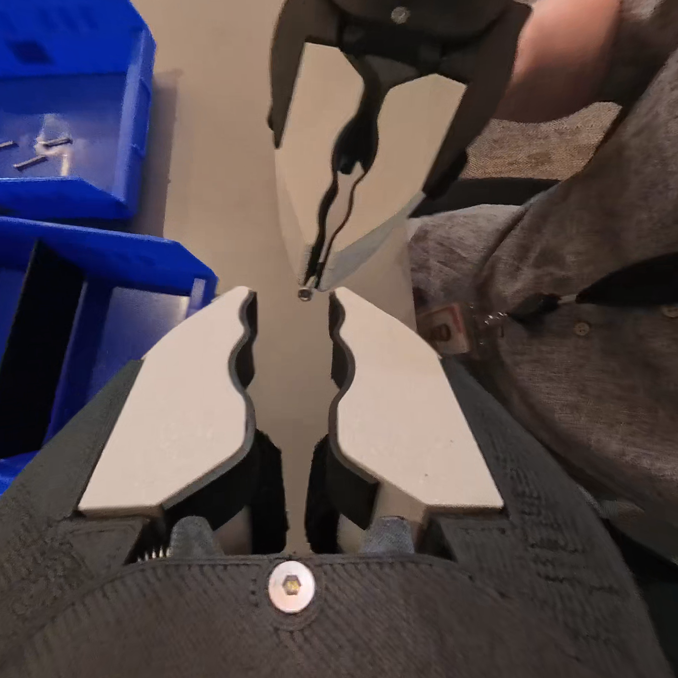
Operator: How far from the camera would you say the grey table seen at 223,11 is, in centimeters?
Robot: around 42.4 cm
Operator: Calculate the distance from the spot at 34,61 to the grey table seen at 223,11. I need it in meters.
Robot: around 0.225 m
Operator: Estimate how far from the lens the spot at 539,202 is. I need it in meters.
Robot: around 0.408 m
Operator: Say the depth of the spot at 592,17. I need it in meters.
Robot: around 0.295 m
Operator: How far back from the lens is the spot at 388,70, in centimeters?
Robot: around 15.5 cm
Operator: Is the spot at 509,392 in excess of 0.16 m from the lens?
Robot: yep
